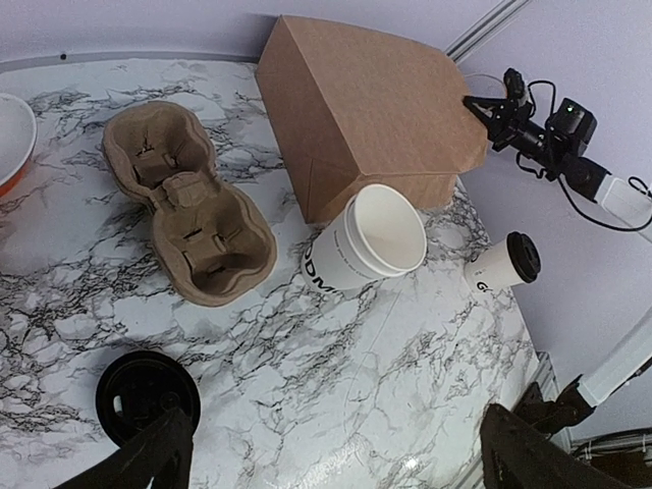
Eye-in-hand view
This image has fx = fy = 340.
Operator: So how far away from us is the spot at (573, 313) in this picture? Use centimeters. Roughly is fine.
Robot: Somewhere near 63 centimeters.
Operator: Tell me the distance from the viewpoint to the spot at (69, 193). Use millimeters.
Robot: The camera is 271 millimeters from the spot at (69, 193).
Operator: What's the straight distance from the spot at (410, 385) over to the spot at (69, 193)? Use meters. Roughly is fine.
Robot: About 0.45 meters, straight-line.
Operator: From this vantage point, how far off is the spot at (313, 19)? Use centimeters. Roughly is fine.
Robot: About 41 centimeters.
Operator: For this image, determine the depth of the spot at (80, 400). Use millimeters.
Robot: I'd estimate 218 millimeters.
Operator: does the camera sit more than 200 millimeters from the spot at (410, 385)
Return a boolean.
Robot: True
